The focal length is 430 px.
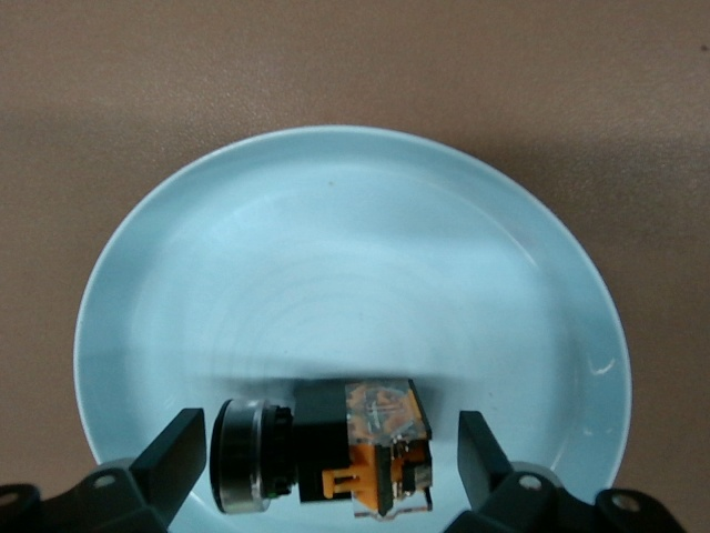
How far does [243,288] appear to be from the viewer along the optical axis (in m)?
0.150

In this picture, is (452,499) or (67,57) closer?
(67,57)

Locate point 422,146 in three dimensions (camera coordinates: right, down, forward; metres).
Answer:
(0.018, -0.035, 0.121)

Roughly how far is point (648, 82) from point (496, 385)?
4.20 inches

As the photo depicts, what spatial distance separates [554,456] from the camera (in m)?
0.150

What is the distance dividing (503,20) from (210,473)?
162 millimetres

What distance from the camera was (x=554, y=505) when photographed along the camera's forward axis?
3.85 inches

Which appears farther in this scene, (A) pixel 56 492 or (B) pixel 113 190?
(A) pixel 56 492

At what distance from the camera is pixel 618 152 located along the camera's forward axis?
0.440ft

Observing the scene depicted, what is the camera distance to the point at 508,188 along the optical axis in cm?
12.2

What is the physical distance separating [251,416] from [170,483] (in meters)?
0.029

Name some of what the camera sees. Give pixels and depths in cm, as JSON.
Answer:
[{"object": "pale blue plate", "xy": [334, 245], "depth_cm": 14.2}, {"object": "orange switch", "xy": [334, 450], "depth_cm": 12.7}]

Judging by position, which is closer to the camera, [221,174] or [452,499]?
[221,174]

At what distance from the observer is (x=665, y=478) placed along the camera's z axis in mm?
162

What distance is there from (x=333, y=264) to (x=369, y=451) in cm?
5.9

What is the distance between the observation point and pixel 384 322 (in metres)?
0.149

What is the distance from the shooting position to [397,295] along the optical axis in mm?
145

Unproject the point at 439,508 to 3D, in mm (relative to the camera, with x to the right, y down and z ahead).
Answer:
(31, 92, 165)
